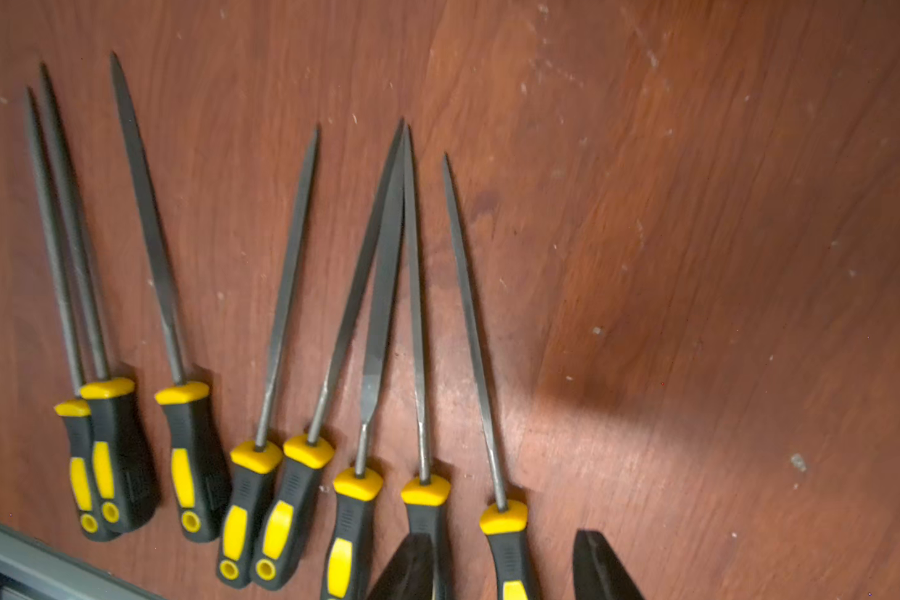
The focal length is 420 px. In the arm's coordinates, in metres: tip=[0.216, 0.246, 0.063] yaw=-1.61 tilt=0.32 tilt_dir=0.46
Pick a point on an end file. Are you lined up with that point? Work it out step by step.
End file: pixel (513, 591)
Spot straight below the gripper: (538, 447)
Error right in the picture ≈ -0.007 m
Error up in the picture ≈ -0.046 m
Picture right, in the arm's axes = (cos(yaw), sin(yaw)) = (cos(-1.61), sin(-1.61)) = (-0.039, -0.999)
Picture up, in the arm's axes = (-sin(yaw), cos(yaw)) = (0.999, -0.039)
Move = error right × picture right + error up × picture up = -0.007 × (-0.039, -0.999) + (-0.046) × (0.999, -0.039) = (-0.046, 0.009) m
New position = tip + move = (0.216, 0.246) + (-0.046, 0.009) = (0.170, 0.255) m
Length of the move = √((-0.046)² + 0.009²) = 0.047 m
Lined up (within 0.02 m)? 0.047 ≥ 0.02, so no
